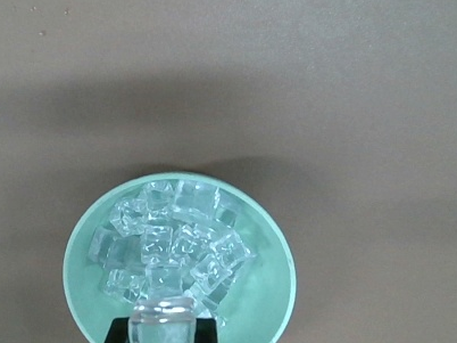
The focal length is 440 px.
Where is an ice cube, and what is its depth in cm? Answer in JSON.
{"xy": [160, 325], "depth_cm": 14.6}
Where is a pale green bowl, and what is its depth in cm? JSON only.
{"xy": [256, 305], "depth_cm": 27.4}
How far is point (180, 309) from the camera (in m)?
0.16
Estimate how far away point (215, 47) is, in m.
0.27
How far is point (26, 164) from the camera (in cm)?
29.6
